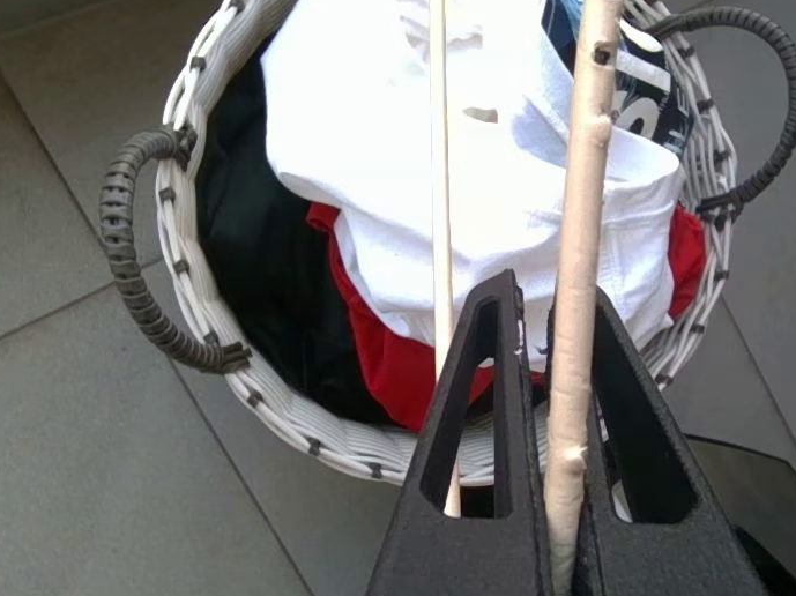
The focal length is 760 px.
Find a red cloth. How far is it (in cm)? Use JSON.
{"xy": [398, 359], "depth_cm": 44.6}
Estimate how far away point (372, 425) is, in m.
0.498
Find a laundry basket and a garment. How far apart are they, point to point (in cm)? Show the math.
Laundry basket: pixel (361, 448), depth ≈ 43.9 cm
Garment: pixel (263, 246), depth ≈ 44.4 cm
Difference across the image ≈ 13.1 cm
Depth difference = 44.4 − 43.9 = 0.5 cm
Straight-line distance = √(difference across the image² + depth difference²) = √(13.1² + 0.5²) = 13.1 cm
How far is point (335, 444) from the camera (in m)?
0.427
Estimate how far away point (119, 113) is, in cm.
68.4
